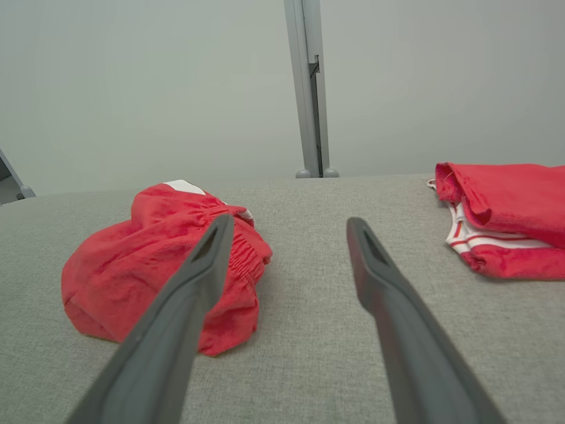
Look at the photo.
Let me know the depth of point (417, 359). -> The photo places point (417, 359) at a depth of 2.3 in.
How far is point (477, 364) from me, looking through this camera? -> The depth of point (477, 364) is 6.6 in.
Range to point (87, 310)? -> The depth at point (87, 310) is 7.5 in.
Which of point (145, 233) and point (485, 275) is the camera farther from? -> Of point (145, 233) and point (485, 275), the one farther from the camera is point (485, 275).
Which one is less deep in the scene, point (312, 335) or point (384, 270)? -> Looking at point (312, 335) and point (384, 270), what sits nearer the lens is point (384, 270).
